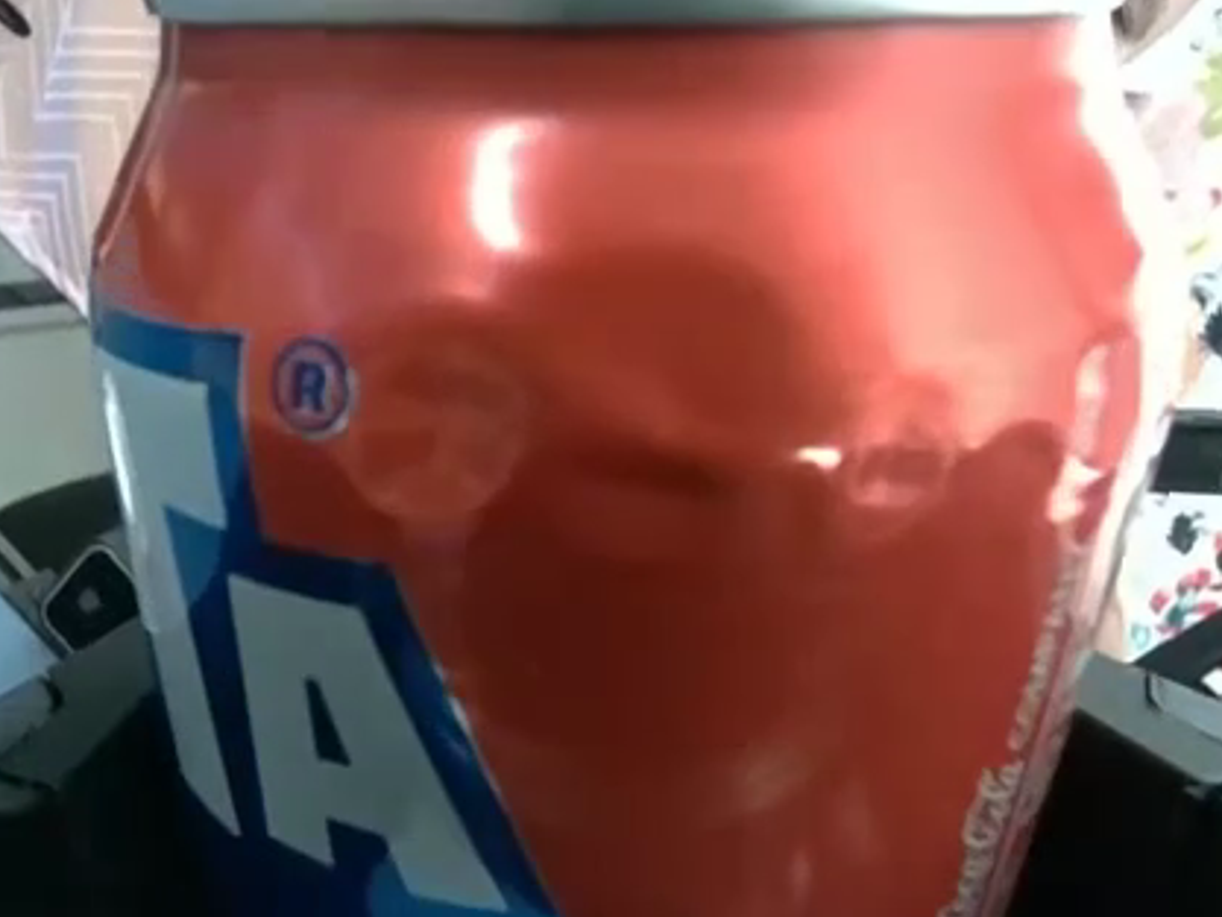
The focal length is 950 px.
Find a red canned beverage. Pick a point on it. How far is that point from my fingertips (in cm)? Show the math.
Where the fingertips would meet: at (563, 599), depth ~ 11.0 cm
Red canned beverage: at (637, 394), depth ~ 5.2 cm
Ahead = object depth - fingertip depth = 5.2 - 11.0 = -5.8 cm
Right of the fingertips ~ -0.1 cm
Down from the fingertips ~ -2.1 cm
Straight-line distance = sqrt(ahead**2 + right**2 + down**2) = sqrt((-5.8)**2 + (-0.1)**2 + (-2.1)**2) = 6.2 cm
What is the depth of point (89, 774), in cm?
6.3
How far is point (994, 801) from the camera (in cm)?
6.2
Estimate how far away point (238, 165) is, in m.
0.057
